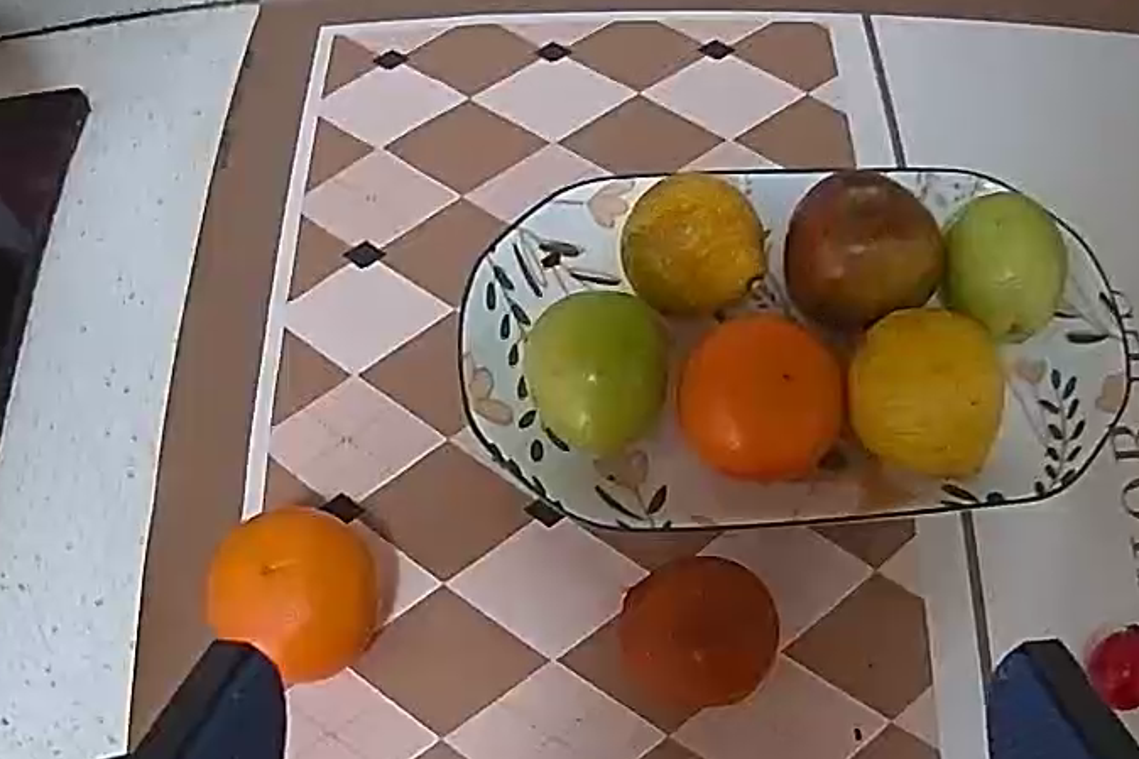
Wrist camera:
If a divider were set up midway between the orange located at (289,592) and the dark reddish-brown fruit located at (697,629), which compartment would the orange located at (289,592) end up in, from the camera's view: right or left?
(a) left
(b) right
a
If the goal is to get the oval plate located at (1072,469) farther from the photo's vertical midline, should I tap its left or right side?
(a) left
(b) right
a
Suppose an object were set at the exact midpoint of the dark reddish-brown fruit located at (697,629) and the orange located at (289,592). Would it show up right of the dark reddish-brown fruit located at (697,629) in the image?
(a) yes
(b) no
b
